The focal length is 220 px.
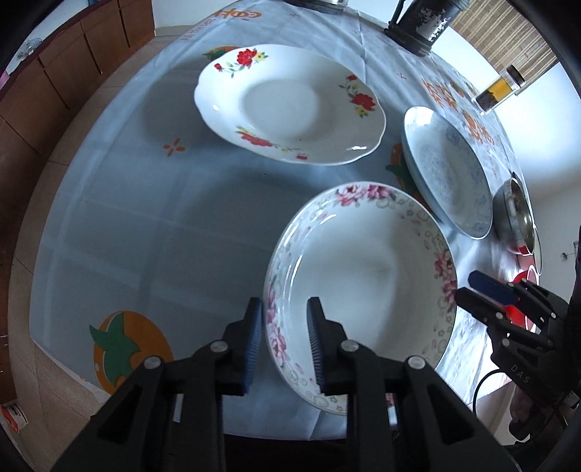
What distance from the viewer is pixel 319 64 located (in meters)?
0.188

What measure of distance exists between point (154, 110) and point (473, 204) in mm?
401

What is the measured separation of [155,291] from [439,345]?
0.781 feet

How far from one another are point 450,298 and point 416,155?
0.532 feet

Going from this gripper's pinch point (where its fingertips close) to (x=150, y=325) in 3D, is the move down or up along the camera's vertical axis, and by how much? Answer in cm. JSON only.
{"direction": "down", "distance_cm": 2.1}

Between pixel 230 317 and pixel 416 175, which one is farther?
pixel 416 175

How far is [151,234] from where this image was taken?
145 millimetres

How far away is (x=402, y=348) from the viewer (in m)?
0.160

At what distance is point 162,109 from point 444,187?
1.079 feet

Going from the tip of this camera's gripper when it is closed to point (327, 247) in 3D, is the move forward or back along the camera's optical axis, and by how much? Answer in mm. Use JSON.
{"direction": "forward", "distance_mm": 31}

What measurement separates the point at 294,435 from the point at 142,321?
0.153m

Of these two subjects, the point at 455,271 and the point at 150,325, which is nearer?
the point at 150,325

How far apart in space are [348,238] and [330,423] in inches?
6.30

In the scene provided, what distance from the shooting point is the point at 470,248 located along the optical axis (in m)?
0.212

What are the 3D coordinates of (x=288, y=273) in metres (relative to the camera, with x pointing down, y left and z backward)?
(0.017, -0.003, -0.145)

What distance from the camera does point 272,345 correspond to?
0.121 metres

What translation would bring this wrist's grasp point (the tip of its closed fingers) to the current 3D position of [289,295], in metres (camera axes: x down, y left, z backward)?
(-0.003, -0.004, -0.017)

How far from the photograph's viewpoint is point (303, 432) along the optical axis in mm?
139

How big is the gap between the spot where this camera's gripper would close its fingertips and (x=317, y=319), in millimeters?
34

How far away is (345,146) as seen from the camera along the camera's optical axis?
0.171m

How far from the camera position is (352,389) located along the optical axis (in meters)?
0.062

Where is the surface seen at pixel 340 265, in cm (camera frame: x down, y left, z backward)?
(1.3, -4.2, -16.4)

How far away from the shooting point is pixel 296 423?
14.0cm

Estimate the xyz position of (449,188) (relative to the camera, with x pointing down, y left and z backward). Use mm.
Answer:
(-76, -209, -217)
